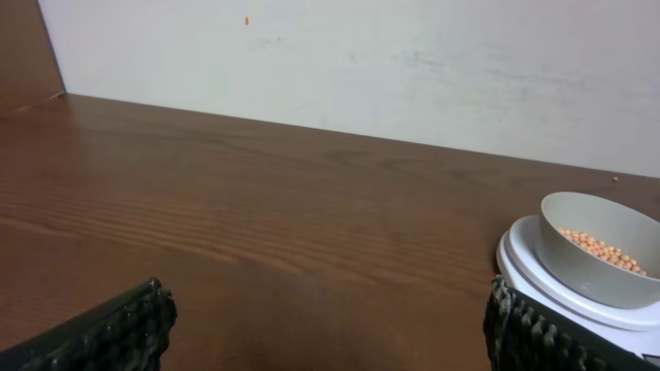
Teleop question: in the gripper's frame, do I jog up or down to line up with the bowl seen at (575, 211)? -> Down
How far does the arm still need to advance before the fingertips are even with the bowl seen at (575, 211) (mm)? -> 221mm
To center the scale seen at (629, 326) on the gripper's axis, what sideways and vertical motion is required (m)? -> Right: 0.242m; down: 0.150m
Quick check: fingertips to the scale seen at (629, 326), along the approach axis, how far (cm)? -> 12.3cm
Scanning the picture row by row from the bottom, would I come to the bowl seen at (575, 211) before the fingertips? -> No
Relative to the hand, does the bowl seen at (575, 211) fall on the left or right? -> Right
